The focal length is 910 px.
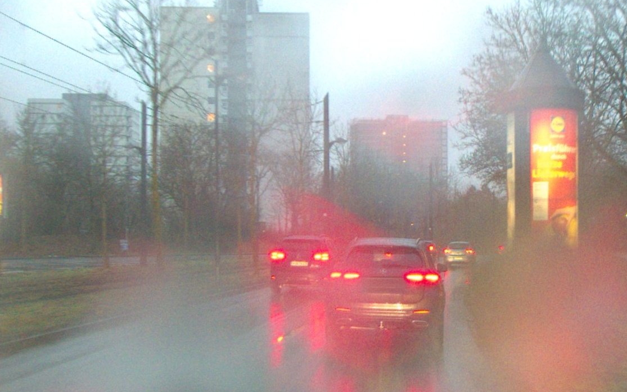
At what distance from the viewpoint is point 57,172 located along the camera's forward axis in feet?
219

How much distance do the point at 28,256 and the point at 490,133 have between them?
172 ft

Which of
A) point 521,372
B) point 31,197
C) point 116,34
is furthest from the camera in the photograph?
point 31,197

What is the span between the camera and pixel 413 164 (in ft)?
43.2

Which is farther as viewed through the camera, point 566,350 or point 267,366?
point 267,366

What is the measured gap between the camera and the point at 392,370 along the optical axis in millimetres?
12961

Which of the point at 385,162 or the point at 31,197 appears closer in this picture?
the point at 385,162

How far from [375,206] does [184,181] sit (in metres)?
41.1

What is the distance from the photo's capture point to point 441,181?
1314 centimetres

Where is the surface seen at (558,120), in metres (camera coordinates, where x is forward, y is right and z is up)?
(17.96, 4.87, 1.44)

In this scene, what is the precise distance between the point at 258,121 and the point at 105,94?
533 inches

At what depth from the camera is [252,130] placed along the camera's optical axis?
3318 centimetres

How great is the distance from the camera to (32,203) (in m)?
72.4

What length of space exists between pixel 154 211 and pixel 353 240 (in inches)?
411

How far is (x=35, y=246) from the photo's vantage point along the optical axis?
228 feet

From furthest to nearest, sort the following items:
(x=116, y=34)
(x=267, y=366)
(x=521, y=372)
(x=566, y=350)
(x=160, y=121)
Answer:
(x=160, y=121), (x=116, y=34), (x=267, y=366), (x=566, y=350), (x=521, y=372)

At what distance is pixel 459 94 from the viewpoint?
33856 millimetres

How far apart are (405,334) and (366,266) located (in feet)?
3.57

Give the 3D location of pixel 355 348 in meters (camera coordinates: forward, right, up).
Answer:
(12.97, 0.59, -2.09)

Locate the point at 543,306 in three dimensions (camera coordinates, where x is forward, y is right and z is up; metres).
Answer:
(17.83, 4.59, -2.10)

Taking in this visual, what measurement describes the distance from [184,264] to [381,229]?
41.0m

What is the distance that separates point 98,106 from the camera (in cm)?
4394

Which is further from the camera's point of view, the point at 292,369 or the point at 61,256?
the point at 61,256
